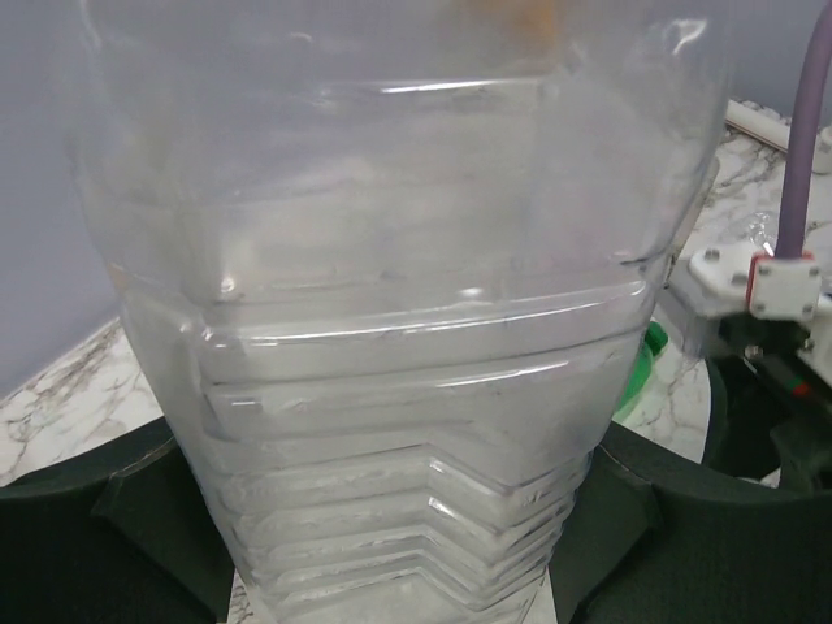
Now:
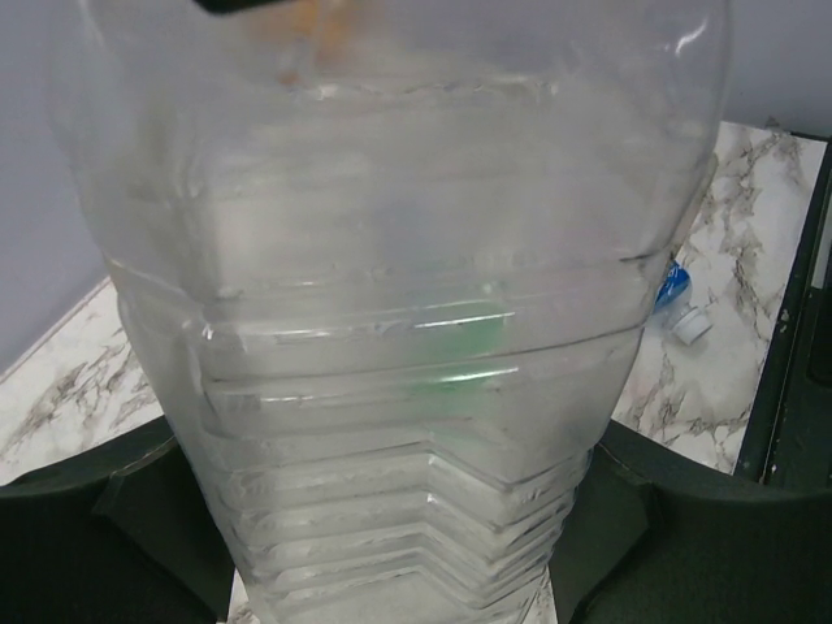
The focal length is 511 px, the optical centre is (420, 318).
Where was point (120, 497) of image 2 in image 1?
on the gripper
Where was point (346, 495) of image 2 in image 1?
moved
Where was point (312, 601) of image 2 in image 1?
moved
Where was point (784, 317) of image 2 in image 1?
out of view
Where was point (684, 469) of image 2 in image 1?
on the gripper
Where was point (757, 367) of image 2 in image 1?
out of view
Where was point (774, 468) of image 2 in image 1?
out of view
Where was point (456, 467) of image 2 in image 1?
moved
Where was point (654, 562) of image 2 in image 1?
on the gripper
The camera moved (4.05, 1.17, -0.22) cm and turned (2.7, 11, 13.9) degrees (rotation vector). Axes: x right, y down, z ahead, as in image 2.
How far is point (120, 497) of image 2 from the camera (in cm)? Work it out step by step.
Same point in image 1: it moves with the camera, so can't triangulate
Estimated depth ~ 7.1 cm
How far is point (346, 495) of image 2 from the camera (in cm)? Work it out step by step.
Same point in image 1: it moved, so can't triangulate
Estimated depth ~ 7.0 cm
